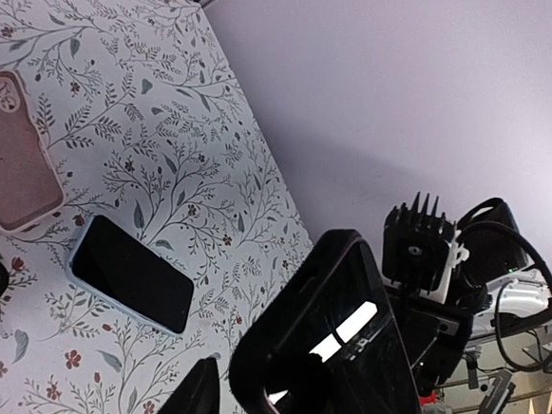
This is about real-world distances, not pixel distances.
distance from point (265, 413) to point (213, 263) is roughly 362 millimetres
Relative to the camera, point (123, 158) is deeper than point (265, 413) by 267 millimetres.
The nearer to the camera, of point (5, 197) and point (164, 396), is point (5, 197).
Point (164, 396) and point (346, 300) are 284 millimetres apart.
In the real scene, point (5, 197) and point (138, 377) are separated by 209 millimetres, point to point.
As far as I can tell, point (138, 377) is 271 millimetres from the camera.
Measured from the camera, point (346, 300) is 105 millimetres away.
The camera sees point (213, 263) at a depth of 425 millimetres.
